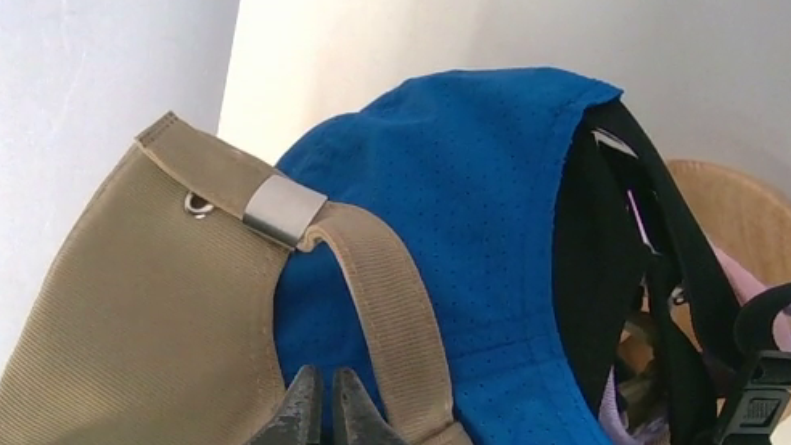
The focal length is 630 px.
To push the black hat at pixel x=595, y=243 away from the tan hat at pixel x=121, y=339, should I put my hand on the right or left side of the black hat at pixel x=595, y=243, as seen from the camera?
left
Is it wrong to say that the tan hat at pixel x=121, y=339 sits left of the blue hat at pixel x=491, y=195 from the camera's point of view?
no
